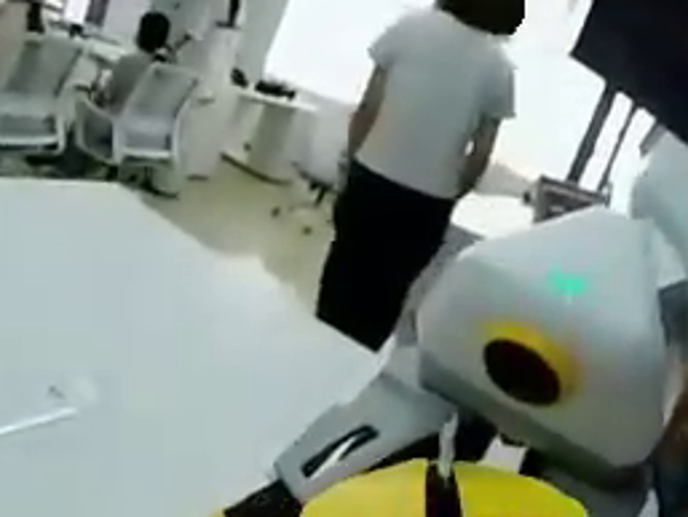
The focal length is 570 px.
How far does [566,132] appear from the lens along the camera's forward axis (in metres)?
4.54

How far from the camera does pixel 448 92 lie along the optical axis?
4.766 ft

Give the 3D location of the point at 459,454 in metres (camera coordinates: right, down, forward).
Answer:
(0.035, 0.064, 0.174)

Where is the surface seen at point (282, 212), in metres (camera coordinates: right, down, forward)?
(-0.482, -0.346, 4.387)

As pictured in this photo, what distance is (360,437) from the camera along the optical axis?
0.559ft

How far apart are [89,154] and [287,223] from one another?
5.447 ft

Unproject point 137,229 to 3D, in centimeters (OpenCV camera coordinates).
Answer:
(-38.4, -4.7, 100.1)

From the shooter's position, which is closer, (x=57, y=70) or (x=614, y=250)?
(x=614, y=250)

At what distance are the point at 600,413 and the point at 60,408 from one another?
1.729 ft

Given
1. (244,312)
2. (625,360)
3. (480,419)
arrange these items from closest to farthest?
(625,360)
(480,419)
(244,312)

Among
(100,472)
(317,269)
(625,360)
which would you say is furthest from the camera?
(317,269)

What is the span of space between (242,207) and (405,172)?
2.83 metres

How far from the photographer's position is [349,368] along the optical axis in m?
0.81

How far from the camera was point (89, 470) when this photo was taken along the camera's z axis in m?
0.45

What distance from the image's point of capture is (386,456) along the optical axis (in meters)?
0.17

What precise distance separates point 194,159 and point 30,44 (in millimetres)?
2050

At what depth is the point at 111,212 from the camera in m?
1.02

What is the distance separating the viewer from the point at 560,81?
452.2 centimetres

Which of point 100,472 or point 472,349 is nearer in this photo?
point 472,349

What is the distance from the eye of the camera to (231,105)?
4.36m

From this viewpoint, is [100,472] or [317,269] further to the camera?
[317,269]

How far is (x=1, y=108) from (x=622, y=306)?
2693 millimetres

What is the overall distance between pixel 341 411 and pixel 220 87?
12.798 feet
